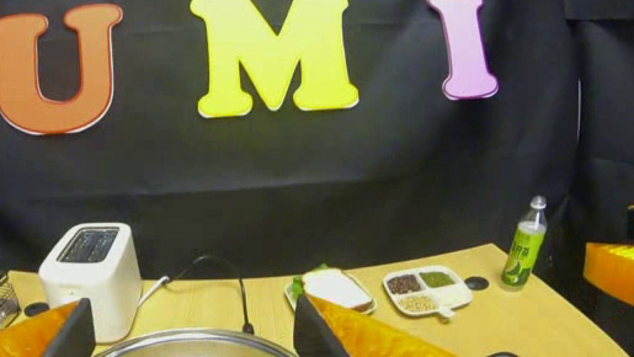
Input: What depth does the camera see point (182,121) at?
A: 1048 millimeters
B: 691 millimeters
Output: B
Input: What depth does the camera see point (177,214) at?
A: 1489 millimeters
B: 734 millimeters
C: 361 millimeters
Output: B
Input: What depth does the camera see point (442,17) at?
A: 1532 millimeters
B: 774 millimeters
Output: B
